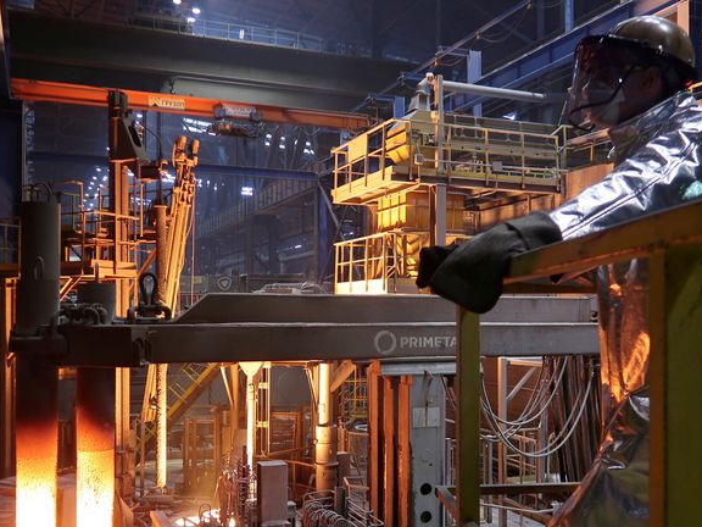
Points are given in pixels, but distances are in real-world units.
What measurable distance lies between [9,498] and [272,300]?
18.8 ft

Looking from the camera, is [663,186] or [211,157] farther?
[211,157]

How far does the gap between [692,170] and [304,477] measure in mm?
14811

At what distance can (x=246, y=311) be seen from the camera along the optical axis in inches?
253

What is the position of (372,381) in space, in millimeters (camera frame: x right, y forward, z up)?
(296, 9078, -1639)

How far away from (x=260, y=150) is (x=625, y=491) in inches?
1528

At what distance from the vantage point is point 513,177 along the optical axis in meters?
16.3

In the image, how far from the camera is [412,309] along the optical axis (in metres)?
7.39

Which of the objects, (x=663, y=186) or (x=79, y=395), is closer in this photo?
(x=663, y=186)

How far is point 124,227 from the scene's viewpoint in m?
15.0

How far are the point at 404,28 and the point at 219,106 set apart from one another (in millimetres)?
11828

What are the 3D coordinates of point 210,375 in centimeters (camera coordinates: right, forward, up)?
(-375, 1725, -297)

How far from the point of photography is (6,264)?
45.0 ft

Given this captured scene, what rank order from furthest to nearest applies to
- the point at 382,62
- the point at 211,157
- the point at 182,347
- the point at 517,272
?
the point at 211,157
the point at 382,62
the point at 182,347
the point at 517,272

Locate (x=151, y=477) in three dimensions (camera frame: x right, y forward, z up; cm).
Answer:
(-544, 1766, -584)

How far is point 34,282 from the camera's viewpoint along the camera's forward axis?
251 inches

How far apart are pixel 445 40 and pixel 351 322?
80.1 ft

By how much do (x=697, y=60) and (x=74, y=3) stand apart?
626 inches

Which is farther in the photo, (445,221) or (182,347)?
(445,221)

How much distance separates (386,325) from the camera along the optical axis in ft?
23.1

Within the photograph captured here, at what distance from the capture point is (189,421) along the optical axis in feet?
55.0

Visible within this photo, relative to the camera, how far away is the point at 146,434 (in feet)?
58.3

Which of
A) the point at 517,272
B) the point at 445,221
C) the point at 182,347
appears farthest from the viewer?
the point at 445,221
